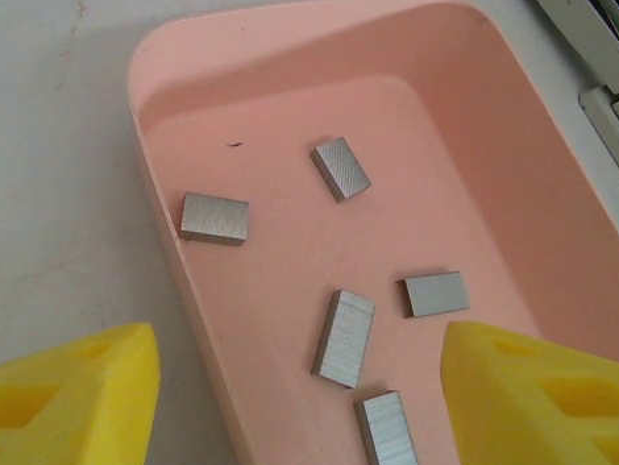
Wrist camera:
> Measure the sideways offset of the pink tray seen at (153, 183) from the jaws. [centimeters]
3.2 cm left.
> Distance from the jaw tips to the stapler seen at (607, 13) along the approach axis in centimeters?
About 18.5 cm.
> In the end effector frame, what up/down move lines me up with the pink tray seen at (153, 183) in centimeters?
1.8 cm up.
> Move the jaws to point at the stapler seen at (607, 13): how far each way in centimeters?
15.0 cm right / 2.6 cm up.
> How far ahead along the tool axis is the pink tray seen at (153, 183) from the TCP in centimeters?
About 3.0 cm.
